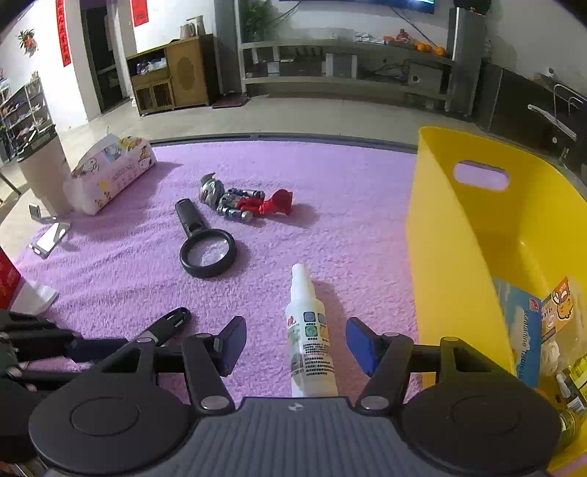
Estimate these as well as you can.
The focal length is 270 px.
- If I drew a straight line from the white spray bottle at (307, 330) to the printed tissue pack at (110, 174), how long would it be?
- 38.3 centimetres
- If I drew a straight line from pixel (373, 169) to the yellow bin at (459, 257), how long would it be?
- 28.0 centimetres
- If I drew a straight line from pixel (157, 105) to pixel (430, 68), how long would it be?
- 236.8 centimetres
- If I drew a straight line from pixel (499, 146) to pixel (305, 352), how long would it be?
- 29.0 centimetres
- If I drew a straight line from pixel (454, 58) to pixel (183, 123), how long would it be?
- 214.4 centimetres
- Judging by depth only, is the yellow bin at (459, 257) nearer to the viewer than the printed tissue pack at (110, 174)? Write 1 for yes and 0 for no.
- 1
